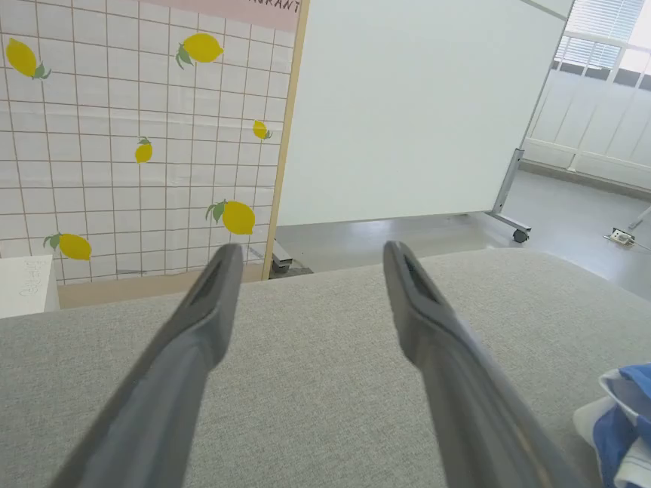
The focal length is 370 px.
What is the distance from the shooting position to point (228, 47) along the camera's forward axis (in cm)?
64.8

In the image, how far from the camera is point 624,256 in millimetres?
1730

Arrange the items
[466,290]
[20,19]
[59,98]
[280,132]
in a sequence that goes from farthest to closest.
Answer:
[280,132] > [59,98] > [20,19] > [466,290]

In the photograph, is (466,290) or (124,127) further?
(124,127)

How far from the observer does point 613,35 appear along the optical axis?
8.301ft

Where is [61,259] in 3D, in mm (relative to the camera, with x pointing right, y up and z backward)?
(-512, -31, -672)

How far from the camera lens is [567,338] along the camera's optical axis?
376 millimetres

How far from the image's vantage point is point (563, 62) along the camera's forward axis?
2711 mm

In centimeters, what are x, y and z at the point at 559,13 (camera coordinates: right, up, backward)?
(82.4, 81.5, -128.9)

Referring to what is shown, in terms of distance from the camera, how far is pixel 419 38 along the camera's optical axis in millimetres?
1046

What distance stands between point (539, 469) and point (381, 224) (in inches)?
53.96

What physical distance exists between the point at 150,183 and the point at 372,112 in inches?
26.68

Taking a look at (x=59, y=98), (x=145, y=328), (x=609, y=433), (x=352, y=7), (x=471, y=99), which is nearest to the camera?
(x=609, y=433)

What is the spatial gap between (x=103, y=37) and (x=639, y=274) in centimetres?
201.7

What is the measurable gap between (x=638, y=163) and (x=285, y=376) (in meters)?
3.365

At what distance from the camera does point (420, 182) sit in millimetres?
1335

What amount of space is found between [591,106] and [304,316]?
3199mm

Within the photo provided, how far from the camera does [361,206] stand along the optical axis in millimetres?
1244

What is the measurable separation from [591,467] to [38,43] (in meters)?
0.798

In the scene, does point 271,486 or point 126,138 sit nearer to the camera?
point 271,486

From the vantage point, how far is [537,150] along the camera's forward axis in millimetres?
2954

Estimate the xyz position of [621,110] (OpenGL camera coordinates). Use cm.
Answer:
(206.6, 93.3, -260.8)

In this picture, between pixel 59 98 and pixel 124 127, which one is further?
pixel 124 127
